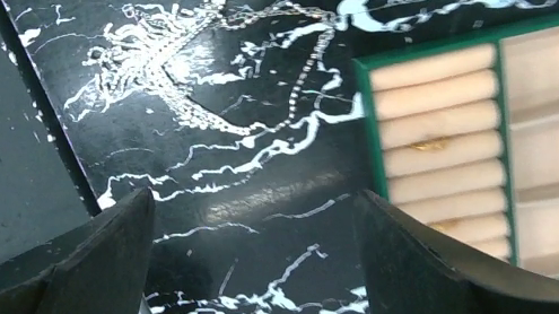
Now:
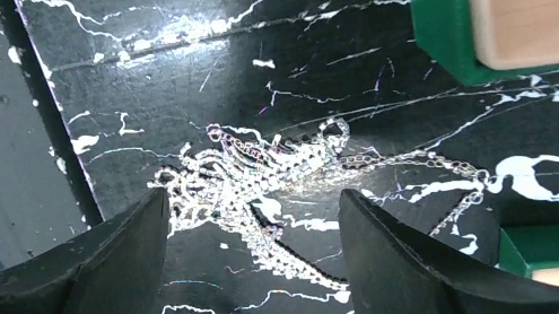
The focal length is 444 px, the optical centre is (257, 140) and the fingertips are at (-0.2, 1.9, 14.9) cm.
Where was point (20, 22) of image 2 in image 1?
out of view
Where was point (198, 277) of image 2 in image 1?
[132, 144]
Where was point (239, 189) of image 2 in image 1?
[153, 55]
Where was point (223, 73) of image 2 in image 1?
out of view
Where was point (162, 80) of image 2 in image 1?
out of view
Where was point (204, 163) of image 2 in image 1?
[124, 37]
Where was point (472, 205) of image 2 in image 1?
[328, 43]
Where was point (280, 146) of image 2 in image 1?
[178, 14]
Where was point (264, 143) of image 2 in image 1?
[166, 14]
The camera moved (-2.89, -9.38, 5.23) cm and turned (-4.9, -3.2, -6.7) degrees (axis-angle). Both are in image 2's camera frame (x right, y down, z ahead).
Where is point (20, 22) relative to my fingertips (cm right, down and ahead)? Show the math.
In image 1: out of view, so can't triangulate
Estimated depth ≈ 17.5 cm
Right of the camera = (x - centre x) × depth / focal length = (20 - 257) × 17.5 / 444 = -9.3 cm
Down from the camera = (y - centre y) × depth / focal length = (22 - 140) × 17.5 / 444 = -4.7 cm
Offset = (right, down, depth) - fingertips = (-9.3, -4.7, 17.5) - (-0.2, 1.9, 14.9) = (-9.1, -6.6, 2.6) cm
Would closing now pinch that exact spot? no
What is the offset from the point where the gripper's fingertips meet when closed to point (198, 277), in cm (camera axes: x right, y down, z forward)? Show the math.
In image 1: (132, 144)
Lens distortion: small
With the camera's turn undone = (132, 144) rotated by (4.9, 3.2, 6.7) degrees = (160, 93)
Disparity in y = 93 - 277 = -184 px
Pixels from centre = 93 - 140 = -47 px
Depth = (focal length × move down - pixels from centre × move ahead) / disparity = (444 × (-9.38) - (-47) × 5.23) / (-184) = (-4164.72 - (-245.81)) / (-184) = -3918.91 / (-184) = 21.3 cm
Right of the camera = (x - centre x) × depth / focal length = (198 - 257) × 21.3 / 444 = -2.8 cm
Down from the camera = (y - centre y) × depth / focal length = (277 - 140) × 21.3 / 444 = 6.6 cm
Offset = (right, down, depth) - fingertips = (-2.8, 6.6, 21.3) - (-0.2, 1.9, 14.9) = (-2.6, 4.7, 6.4) cm
Would closing now pinch that exact spot? no
